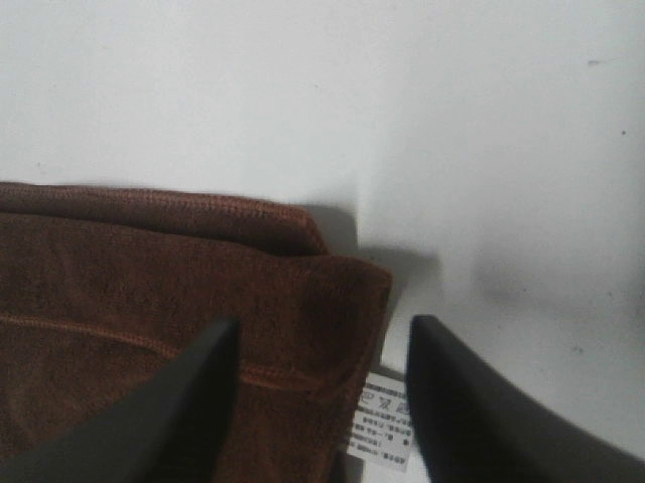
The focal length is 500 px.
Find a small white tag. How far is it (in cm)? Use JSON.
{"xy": [379, 437], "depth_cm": 15.7}
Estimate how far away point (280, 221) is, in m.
0.17
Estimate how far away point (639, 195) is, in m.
0.13
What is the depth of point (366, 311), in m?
0.15
